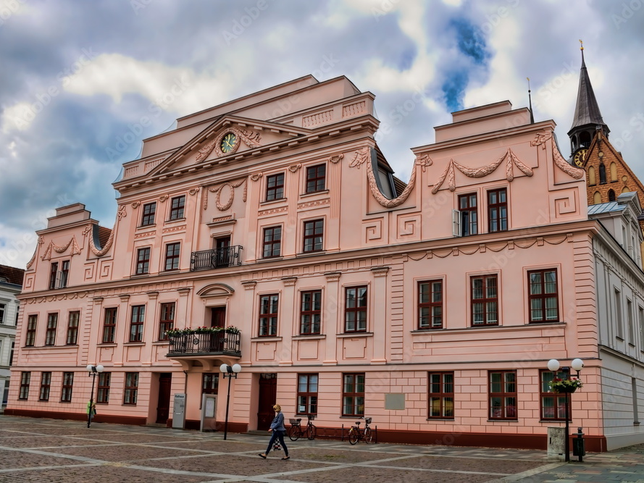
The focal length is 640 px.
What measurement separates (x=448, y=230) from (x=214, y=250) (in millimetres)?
13621

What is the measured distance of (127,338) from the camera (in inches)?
1483

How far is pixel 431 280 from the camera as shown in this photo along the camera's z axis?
89.9ft

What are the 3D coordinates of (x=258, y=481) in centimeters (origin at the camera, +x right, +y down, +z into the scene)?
(-138, 527, 1419)

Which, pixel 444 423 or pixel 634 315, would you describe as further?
pixel 634 315

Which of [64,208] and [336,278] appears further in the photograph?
[64,208]

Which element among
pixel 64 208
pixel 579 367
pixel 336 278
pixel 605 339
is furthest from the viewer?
pixel 64 208

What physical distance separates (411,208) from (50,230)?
28562mm

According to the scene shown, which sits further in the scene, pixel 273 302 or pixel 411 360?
pixel 273 302

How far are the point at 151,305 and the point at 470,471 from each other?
2466 centimetres

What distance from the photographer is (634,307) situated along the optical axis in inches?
1216

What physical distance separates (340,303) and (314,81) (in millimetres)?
12228

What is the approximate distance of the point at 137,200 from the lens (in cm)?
4030

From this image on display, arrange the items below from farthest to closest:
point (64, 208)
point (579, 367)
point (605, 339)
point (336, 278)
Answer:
1. point (64, 208)
2. point (336, 278)
3. point (605, 339)
4. point (579, 367)

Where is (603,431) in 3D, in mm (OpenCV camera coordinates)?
(9931, 6732, 22489)

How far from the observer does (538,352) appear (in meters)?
24.1

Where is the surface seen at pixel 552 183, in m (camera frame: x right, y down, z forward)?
(9.14, -2.30, 25.31)

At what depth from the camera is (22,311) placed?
45.3m

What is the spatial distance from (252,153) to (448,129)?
37.0 ft

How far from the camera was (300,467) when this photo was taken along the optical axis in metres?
17.4

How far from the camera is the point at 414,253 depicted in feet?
92.0

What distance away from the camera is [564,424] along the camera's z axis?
22864 millimetres

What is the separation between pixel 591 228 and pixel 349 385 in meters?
12.3
